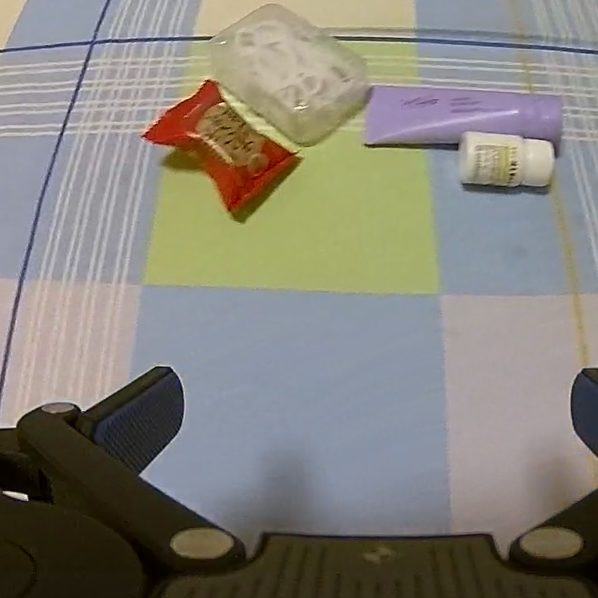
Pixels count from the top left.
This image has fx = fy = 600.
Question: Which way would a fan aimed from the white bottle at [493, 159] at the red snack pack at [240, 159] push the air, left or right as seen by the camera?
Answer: left

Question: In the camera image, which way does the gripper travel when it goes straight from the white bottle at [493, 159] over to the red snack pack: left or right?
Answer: left

